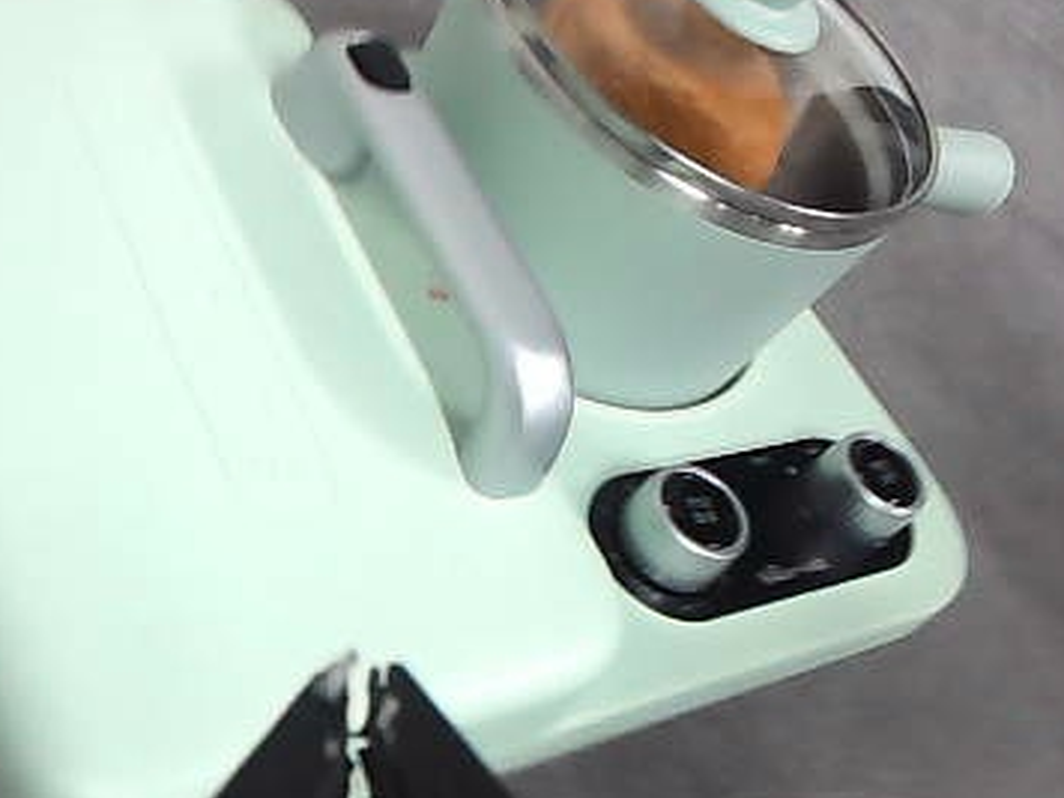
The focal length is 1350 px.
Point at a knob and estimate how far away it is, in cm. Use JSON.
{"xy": [685, 521], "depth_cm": 39.0}
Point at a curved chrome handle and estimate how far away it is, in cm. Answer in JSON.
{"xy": [467, 297], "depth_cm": 34.0}
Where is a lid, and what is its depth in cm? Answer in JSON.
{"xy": [679, 19], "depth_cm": 42.8}
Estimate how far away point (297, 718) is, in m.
0.108
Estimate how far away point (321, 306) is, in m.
0.368
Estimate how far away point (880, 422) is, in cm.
48.7
